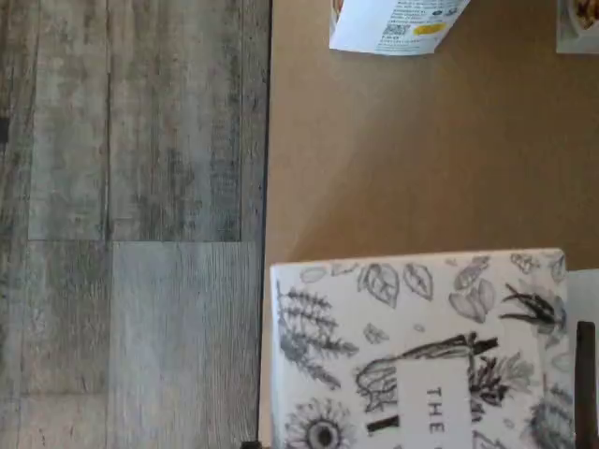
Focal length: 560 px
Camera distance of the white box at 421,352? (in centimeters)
around 11.7 centimeters
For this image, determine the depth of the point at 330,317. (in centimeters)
around 11.8 centimeters
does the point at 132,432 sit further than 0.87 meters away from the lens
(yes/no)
no
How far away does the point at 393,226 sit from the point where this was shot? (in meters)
around 0.303 meters
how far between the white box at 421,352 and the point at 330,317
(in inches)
around 0.8 inches
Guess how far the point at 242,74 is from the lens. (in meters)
around 0.381 meters
